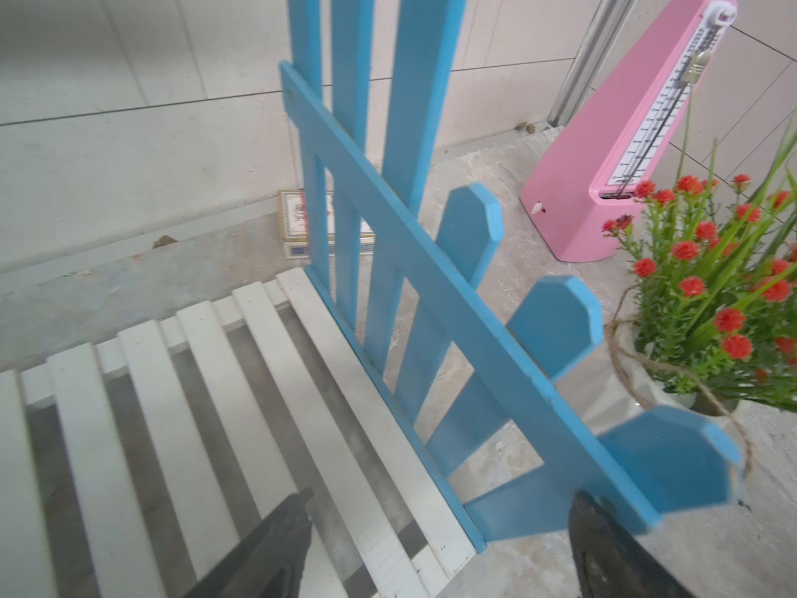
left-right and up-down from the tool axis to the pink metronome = Right by 14.1 cm, then up by 7.3 cm.
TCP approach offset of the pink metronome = 25.4 cm.
